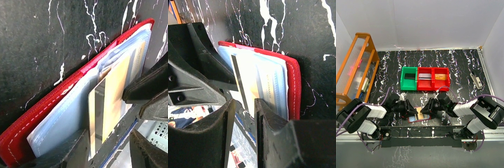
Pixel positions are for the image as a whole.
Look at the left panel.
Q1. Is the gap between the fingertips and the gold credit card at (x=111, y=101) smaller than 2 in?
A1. yes

